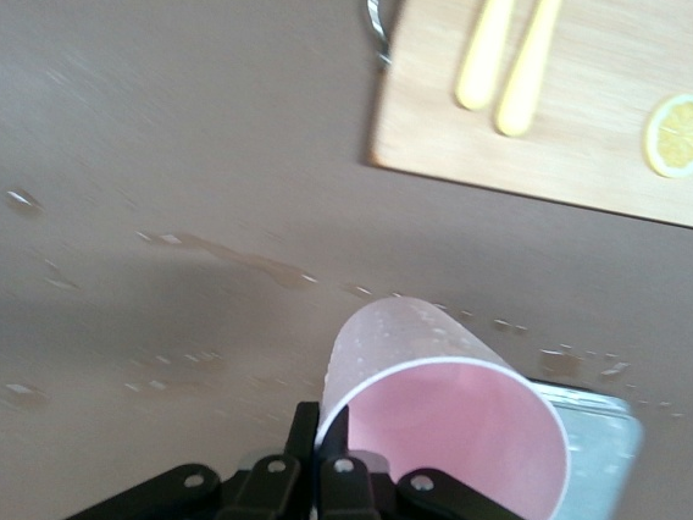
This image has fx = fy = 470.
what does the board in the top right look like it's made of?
light-coloured wood
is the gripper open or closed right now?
it's nearly closed, with its fingers pinching the rim of the cup.
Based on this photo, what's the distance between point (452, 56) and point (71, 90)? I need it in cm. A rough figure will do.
23cm.
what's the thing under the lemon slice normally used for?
chopping food on
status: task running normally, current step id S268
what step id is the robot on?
the current step id is S268.
